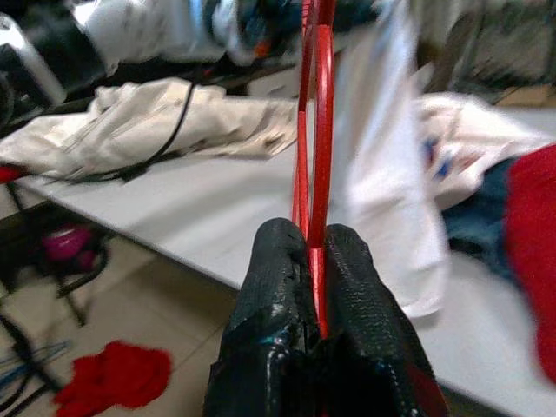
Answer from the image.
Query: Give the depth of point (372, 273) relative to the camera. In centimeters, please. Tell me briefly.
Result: The range from the camera to point (372, 273) is 7.2 cm.
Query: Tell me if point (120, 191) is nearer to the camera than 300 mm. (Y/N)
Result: N
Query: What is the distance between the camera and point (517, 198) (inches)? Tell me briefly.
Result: The camera sees point (517, 198) at a depth of 12.7 in.
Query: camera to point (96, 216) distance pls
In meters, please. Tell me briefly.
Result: Point (96, 216) has a depth from the camera of 0.512 m.
